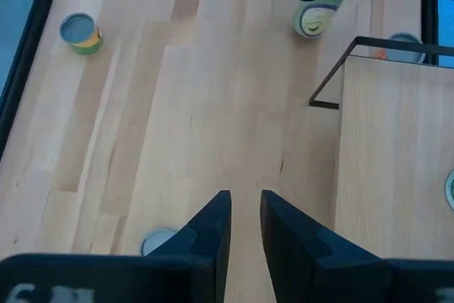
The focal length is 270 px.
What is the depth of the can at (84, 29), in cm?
48.3
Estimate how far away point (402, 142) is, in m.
0.311
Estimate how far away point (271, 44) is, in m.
0.505
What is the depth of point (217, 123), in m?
0.474
